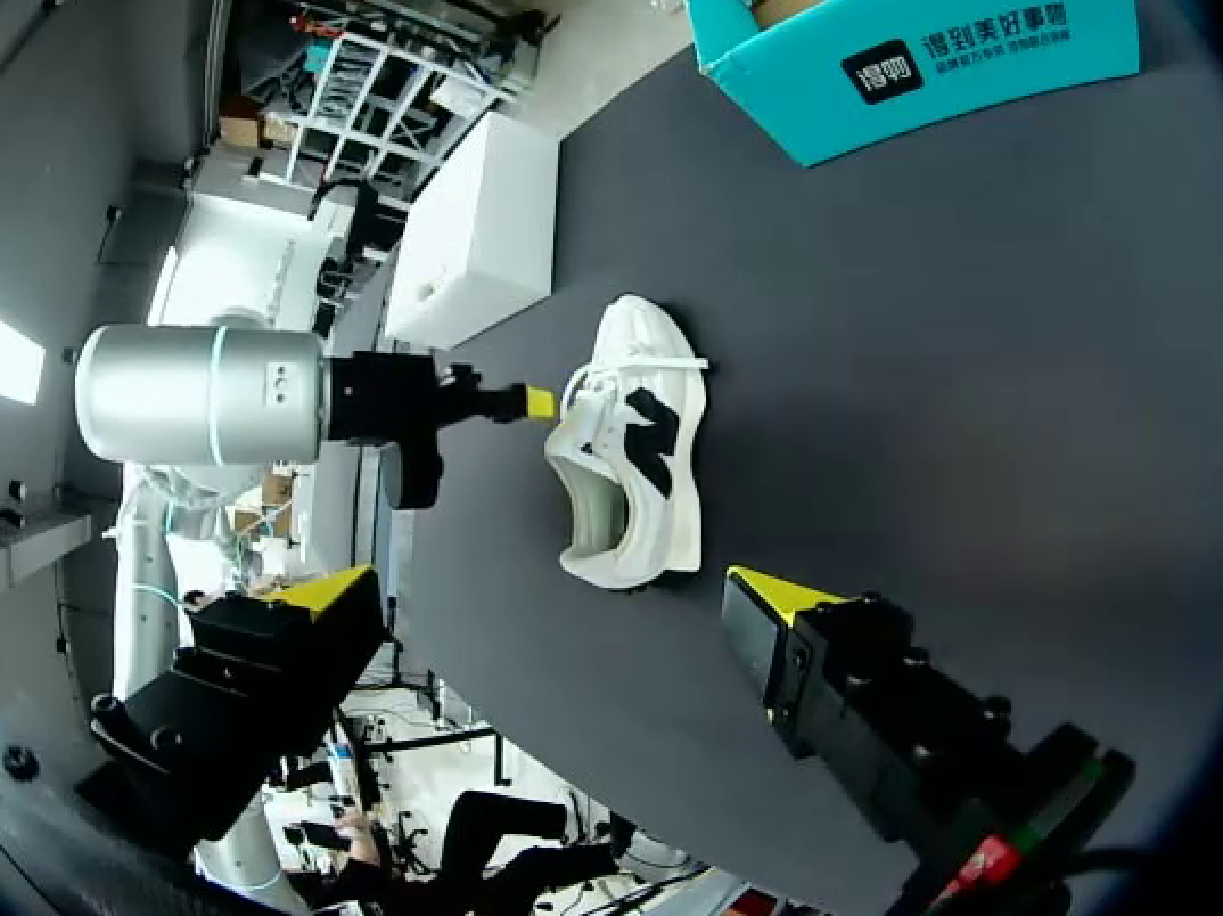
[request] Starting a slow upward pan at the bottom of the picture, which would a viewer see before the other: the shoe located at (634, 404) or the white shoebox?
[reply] The shoe
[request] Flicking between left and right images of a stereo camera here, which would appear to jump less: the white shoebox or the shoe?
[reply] The white shoebox
